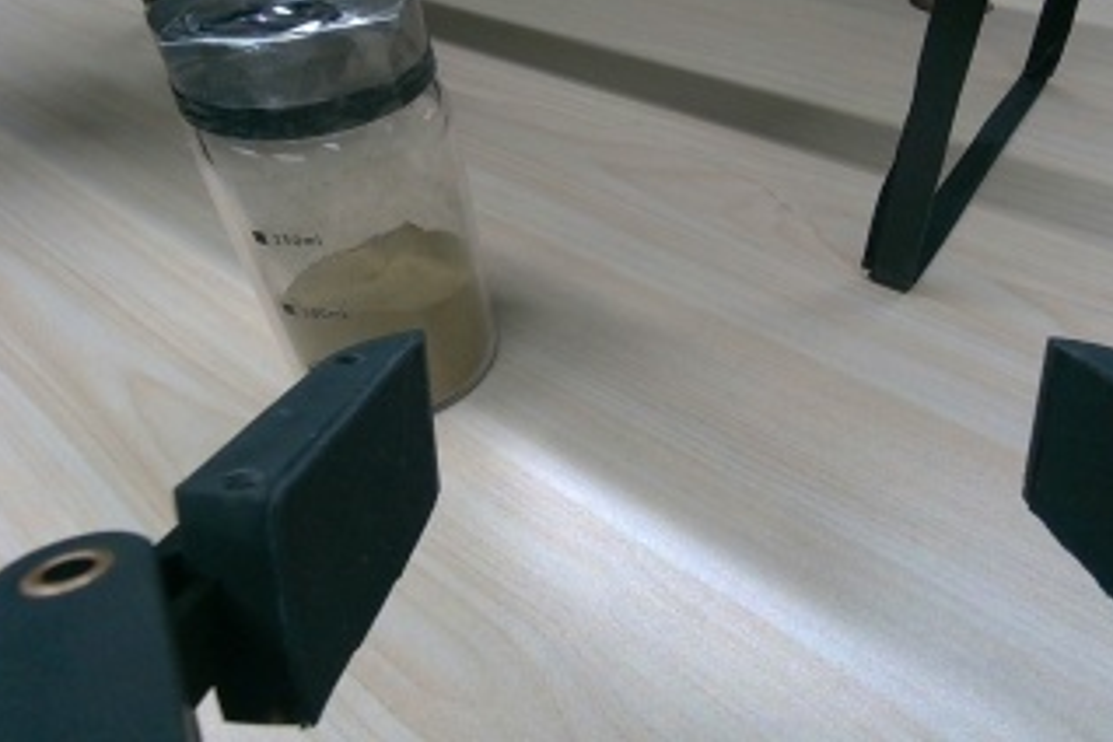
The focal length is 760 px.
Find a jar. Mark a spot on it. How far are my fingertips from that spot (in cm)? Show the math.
Where the fingertips would meet: pixel (720, 366), depth ~ 11.2 cm
Jar: pixel (292, 40), depth ~ 14.3 cm
Ahead = object depth - fingertip depth = 14.3 - 11.2 = 3.1 cm
Right of the fingertips ~ -7.8 cm
Down from the fingertips ~ -6.0 cm
Straight-line distance = sqrt(ahead**2 + right**2 + down**2) = sqrt(3.1**2 + (-7.8)**2 + (-6.0)**2) = 10.3 cm
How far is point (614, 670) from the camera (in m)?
0.16
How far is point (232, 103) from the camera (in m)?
0.15
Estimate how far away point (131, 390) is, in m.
0.22
